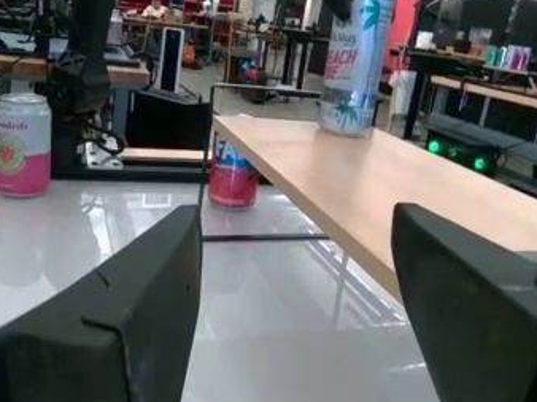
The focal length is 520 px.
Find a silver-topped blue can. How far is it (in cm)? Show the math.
Position in the image: (358, 48)
Edge pixels: (327, 53), (382, 63)
Size in pixels = √((382 - 327)² + (63 - 53)²) = 56 px
Physical size ≈ 5.6 cm
Distance from the camera = focal length · physical size / size in pixels = 520 · 5.6 / 56 = 52.0 cm
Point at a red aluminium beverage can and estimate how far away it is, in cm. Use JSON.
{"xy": [234, 180], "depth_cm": 68.0}
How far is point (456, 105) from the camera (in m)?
3.840
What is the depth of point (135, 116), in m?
2.533
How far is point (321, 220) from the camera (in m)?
0.320
